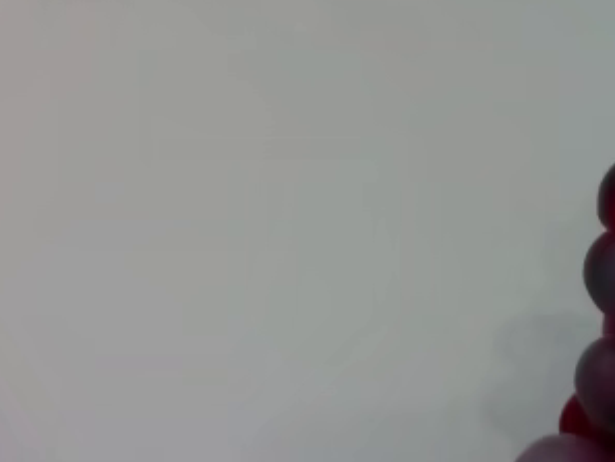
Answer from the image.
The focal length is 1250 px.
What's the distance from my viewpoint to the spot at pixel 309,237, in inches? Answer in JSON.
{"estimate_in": 13}
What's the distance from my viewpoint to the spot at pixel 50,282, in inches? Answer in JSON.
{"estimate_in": 13}
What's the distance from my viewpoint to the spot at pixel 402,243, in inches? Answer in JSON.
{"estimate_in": 13}
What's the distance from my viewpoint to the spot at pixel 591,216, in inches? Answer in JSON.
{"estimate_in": 12}
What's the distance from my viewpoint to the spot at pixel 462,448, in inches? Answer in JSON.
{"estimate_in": 10}
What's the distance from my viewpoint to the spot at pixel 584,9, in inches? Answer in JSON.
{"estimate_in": 15}
